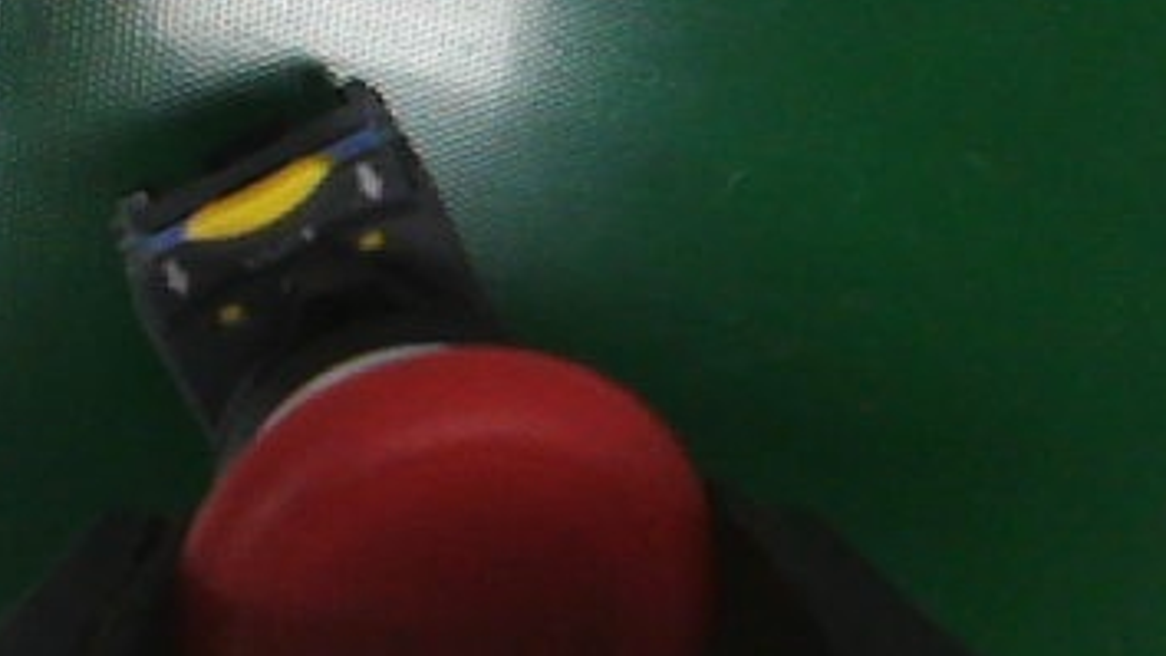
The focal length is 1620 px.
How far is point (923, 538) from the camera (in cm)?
21.7
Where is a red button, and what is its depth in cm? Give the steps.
Location: (449, 591)
Edge pixels: (186, 598), (709, 598)
Apparent size = 709 - 186 = 523 px
Actual size ≈ 3.8 cm
Depth = focal length × actual size / apparent size = 1620 × 3.8 / 523 = 11.8 cm
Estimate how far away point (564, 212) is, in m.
0.198
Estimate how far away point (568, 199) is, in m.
0.198
